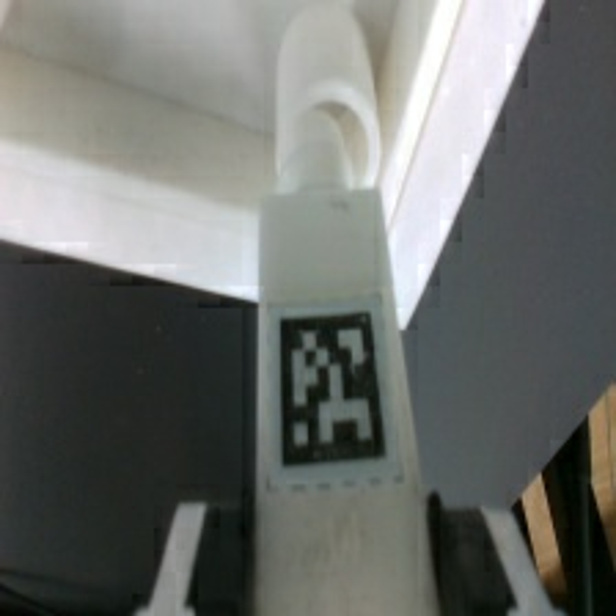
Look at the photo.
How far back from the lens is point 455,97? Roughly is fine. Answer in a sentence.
Its depth is about 132 millimetres.

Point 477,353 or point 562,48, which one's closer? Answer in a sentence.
That's point 562,48.

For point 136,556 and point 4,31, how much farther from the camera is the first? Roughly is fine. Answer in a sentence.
Point 136,556 is 200 millimetres farther back.

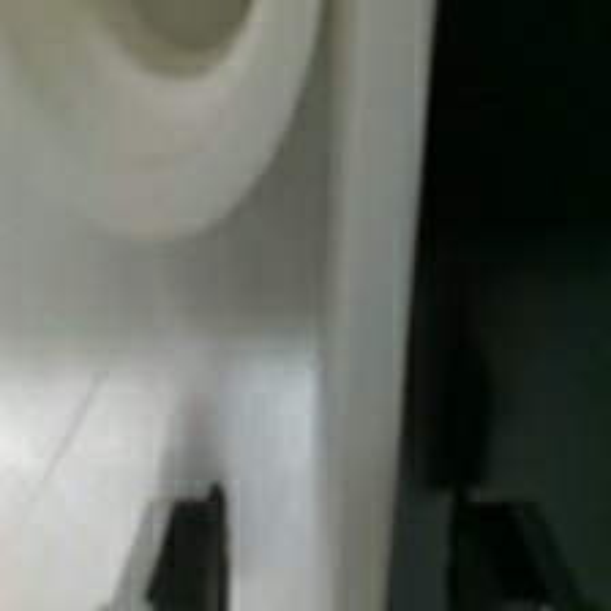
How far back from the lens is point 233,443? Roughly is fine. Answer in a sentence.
Its depth is about 93 millimetres.

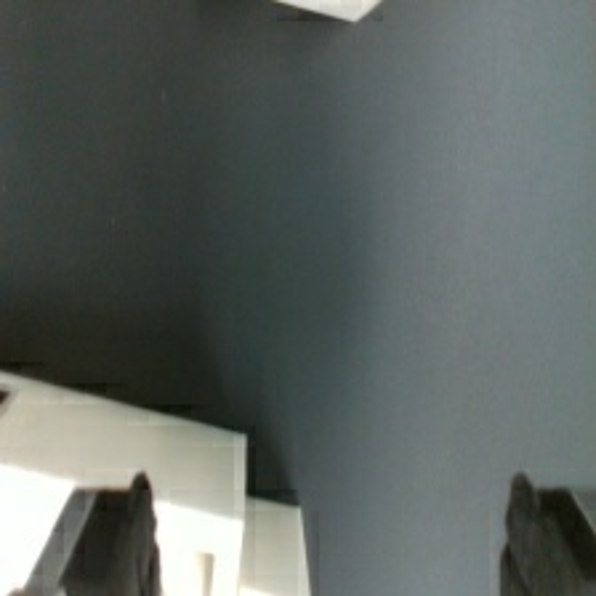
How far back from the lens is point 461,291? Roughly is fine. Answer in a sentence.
Its depth is about 146 millimetres.

